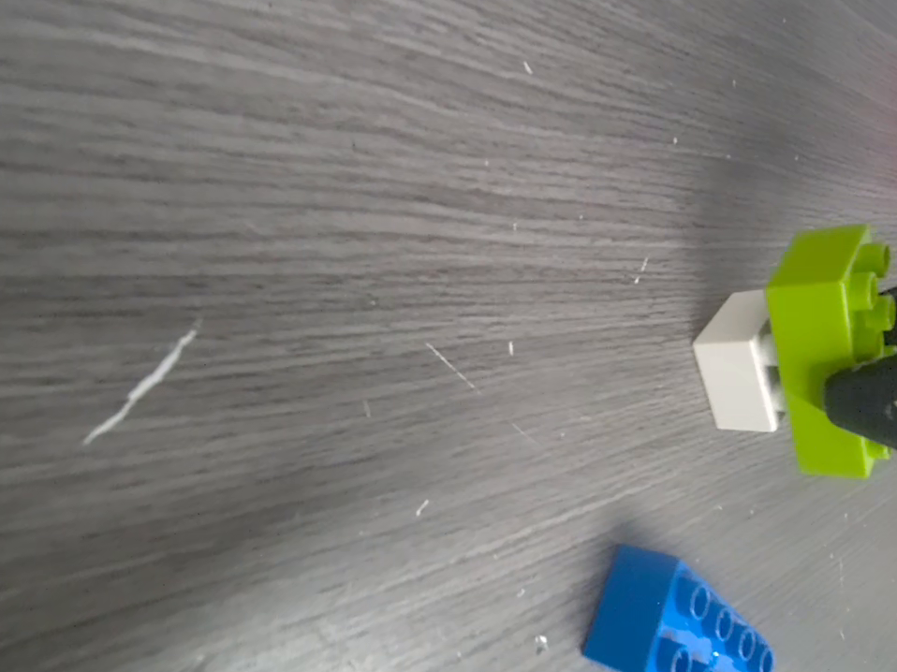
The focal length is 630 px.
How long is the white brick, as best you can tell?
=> 4.0 centimeters.
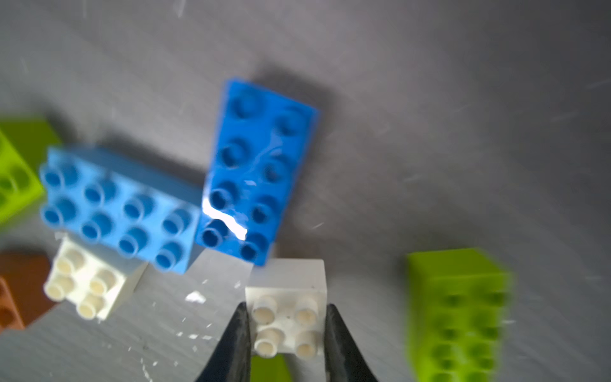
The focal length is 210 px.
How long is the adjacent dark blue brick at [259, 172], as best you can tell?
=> 6.1 centimeters.
